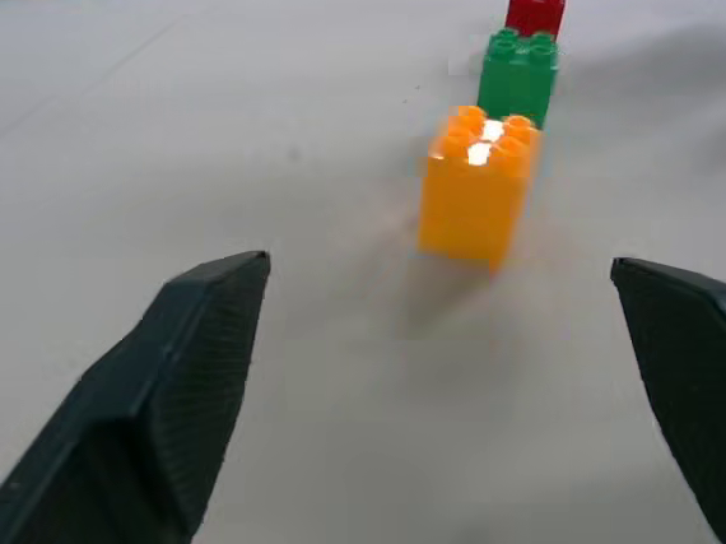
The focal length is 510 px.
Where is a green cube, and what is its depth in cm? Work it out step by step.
Position in the image: (519, 71)
Opposite edges: (483, 68), (553, 82)
Span in the image = √((553 − 483)² + (82 − 68)²) = 71 px
Real span ≈ 3.2 cm
Depth = focal length × real span / span in the image = 510 × 3.2 / 71 = 23.0 cm
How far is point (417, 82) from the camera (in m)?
0.268
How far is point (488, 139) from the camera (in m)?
0.165
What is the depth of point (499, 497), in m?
0.104
